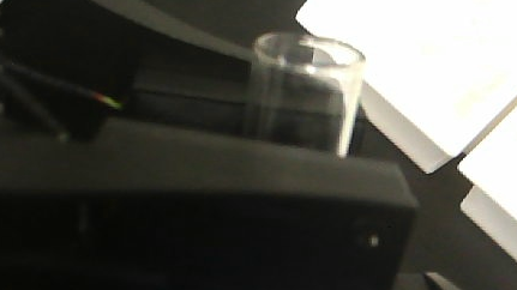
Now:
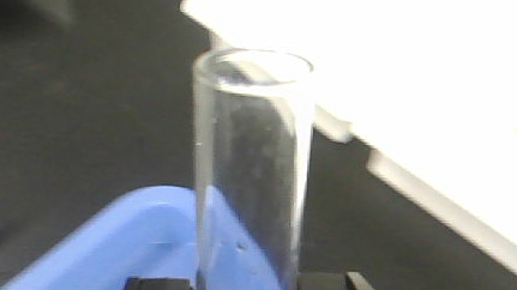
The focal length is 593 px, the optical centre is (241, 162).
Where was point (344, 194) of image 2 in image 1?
[427, 223]
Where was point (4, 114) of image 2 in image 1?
hidden
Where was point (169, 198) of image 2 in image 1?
hidden
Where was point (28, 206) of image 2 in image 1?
hidden
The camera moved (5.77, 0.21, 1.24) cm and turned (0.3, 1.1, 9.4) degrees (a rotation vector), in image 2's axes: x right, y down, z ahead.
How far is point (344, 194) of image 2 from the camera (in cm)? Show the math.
Same point in image 1: (427, 223)
Lens distortion: small
With the camera's turn undone = (427, 223) rotated by (-0.3, -1.1, -9.4) degrees = (422, 196)
Shift in x = 422 - 344 = 78 px
Pixels from centre = 422 - 241 = 181 px
Depth = (focal length × move right - pixels from centre × move ahead) / shift = (593 × 5.77 - 181 × 1.24) / 78 = (3421.61 - 224.44) / 78 = 3197.17 / 78 = 41.0 cm
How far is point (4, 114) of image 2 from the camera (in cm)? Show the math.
Same point in image 1: hidden, so can't triangulate
Estimated depth ≈ 45.0 cm
